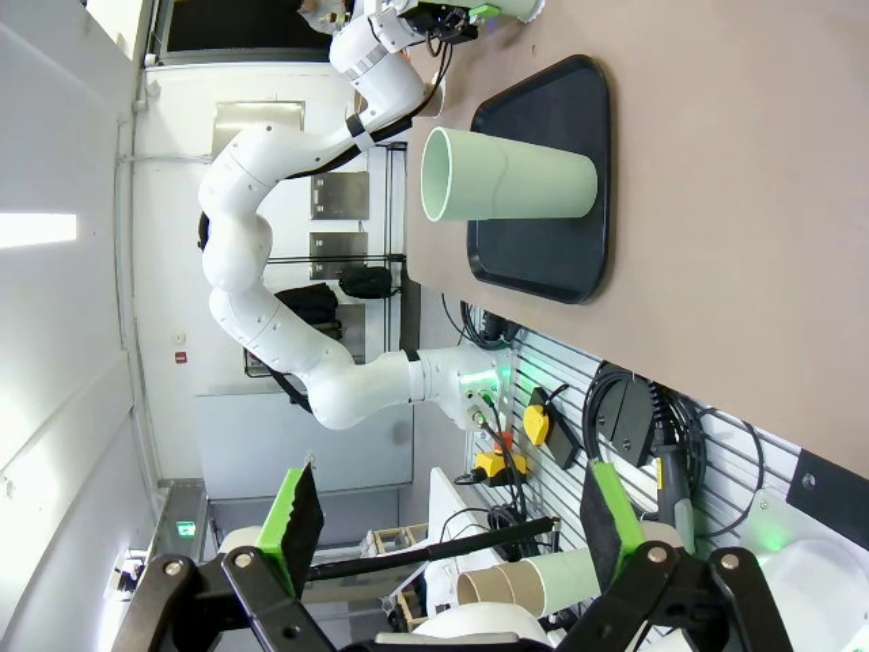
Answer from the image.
<question>What does the mint cup located at (478,175) measure across?</question>
<answer>It measures about 7cm.</answer>
<question>Compute the depth of the mint cup located at (478,175) in camera coordinates.</question>
<answer>Around 40cm.</answer>
